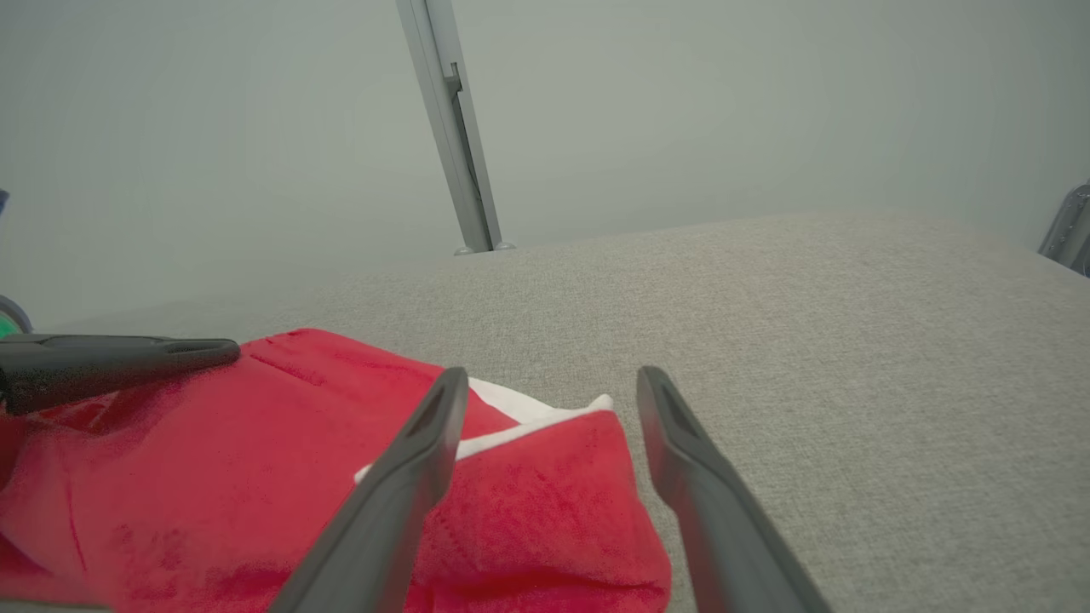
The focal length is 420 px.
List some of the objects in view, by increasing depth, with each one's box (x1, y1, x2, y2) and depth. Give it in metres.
black plastic handle: [269, 368, 468, 613]; 0.060 m
black plastic handle: [637, 366, 829, 613]; 0.061 m

